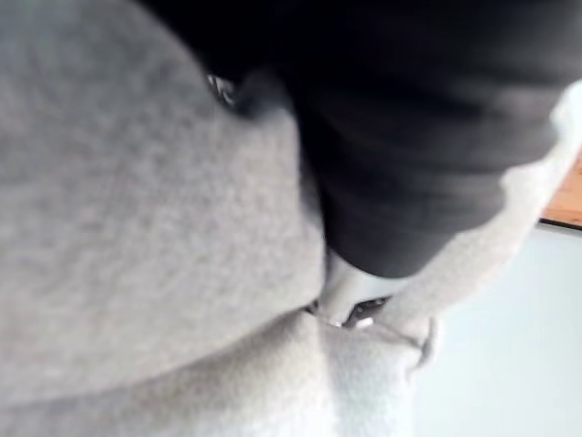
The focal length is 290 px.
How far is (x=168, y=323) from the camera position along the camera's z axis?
59 millimetres

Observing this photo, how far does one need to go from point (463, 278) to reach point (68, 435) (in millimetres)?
98

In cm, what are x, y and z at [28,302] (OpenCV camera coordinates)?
(-3.9, 1.3, 4.3)

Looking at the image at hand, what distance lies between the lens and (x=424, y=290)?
8.6cm

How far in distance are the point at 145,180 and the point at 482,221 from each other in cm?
6.8

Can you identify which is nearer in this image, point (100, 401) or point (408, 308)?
point (100, 401)

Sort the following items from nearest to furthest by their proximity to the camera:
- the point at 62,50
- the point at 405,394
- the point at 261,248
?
1. the point at 62,50
2. the point at 261,248
3. the point at 405,394

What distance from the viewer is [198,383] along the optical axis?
69mm

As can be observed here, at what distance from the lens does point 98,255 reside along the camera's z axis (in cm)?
4.7

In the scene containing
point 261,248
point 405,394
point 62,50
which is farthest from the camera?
point 405,394

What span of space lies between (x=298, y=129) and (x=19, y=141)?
4.5 centimetres

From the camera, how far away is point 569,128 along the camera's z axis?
72 mm

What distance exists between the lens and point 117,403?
0.197ft

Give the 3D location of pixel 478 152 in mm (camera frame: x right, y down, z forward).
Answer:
(32, -11, 51)

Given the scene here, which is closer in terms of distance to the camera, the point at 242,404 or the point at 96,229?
the point at 96,229

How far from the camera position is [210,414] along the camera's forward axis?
6.8 cm

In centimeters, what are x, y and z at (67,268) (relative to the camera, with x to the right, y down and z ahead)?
(-3.5, 0.8, 4.5)

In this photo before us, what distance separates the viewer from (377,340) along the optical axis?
95 millimetres

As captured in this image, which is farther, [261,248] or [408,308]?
[408,308]

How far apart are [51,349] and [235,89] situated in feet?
0.193

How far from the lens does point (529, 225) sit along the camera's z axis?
0.090 m

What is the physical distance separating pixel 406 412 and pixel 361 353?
0.023 m
